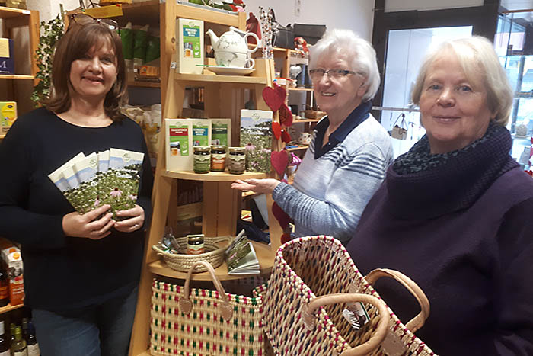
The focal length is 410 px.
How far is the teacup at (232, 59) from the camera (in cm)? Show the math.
Edge pixels: (214, 59), (254, 60)
Physical span: about 15.3 cm
Apparent span = sqrt((254 - 214)^2 + (60 - 59)^2) = 40 px
Distance from the camera = focal length * physical span / apparent span = 410 * 15.3 / 40 = 156.8 cm
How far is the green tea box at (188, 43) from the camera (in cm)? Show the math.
Edge pixels: (190, 19), (190, 74)
Physical span: about 20.9 cm
Apparent span = 74 - 19 = 55 px
Distance from the camera = focal length * physical span / apparent span = 410 * 20.9 / 55 = 155.8 cm
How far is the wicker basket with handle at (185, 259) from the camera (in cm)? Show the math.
Edge pixels: (151, 247), (228, 246)
Physical span: about 29.9 cm
Apparent span = sqrt((228 - 151)^2 + (247 - 246)^2) = 77 px
Distance from the camera = focal length * physical span / apparent span = 410 * 29.9 / 77 = 159.2 cm
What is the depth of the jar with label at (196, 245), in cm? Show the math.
Edge pixels: (195, 234), (195, 254)
Physical span: about 7.9 cm
Apparent span = 254 - 234 = 20 px
Distance from the camera = focal length * physical span / apparent span = 410 * 7.9 / 20 = 161.9 cm
